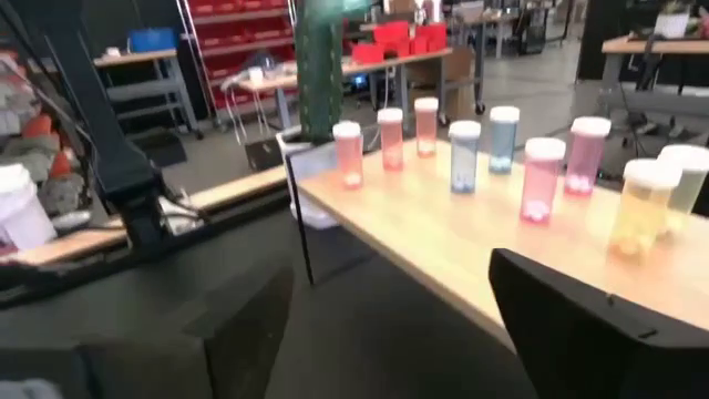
Gripper needs to go left or right to reach the pale blue bottle at (x=463, y=132)?
right
How far away from the fingertips is the white cap at (x=648, y=172), in cm? Round it.
20
In this image, how far are the gripper's fingertips from the pink bottle at (x=545, y=150), in cm? Round it.
20
What's the camera's distance to the pale blue bottle at (x=463, y=132), in cm? Round it.
31
